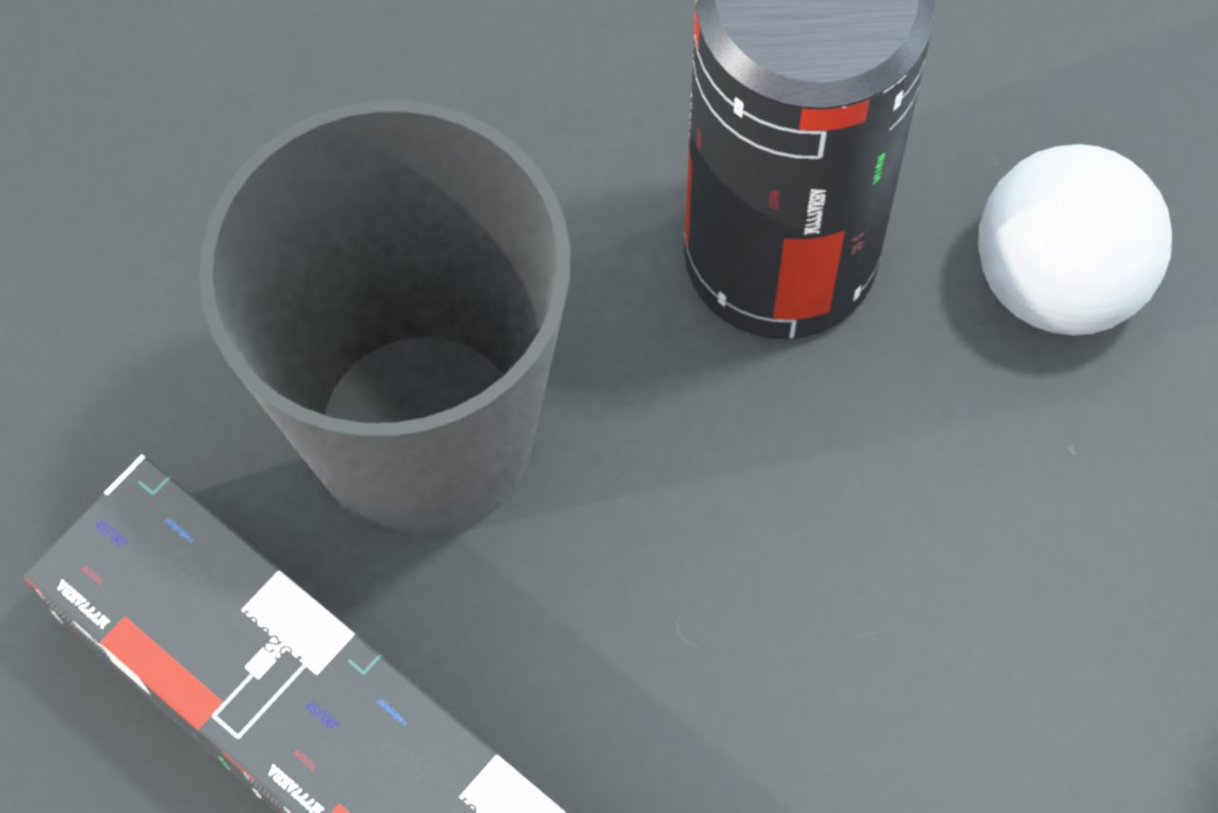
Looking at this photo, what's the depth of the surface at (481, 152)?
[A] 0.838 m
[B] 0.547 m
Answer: [B] 0.547 m
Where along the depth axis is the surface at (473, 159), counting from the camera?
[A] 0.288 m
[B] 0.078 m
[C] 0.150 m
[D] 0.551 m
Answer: [D] 0.551 m
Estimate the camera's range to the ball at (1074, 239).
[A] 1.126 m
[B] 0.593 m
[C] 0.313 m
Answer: [B] 0.593 m
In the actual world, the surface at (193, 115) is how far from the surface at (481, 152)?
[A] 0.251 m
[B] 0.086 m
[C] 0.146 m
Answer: [C] 0.146 m
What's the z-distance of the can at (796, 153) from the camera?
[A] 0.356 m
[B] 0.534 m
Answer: [B] 0.534 m
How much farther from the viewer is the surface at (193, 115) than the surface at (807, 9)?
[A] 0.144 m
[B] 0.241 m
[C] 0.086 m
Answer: [A] 0.144 m
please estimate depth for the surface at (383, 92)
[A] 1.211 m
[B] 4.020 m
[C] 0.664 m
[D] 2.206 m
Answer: [C] 0.664 m
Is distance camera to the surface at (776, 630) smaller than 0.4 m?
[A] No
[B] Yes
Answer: [A] No
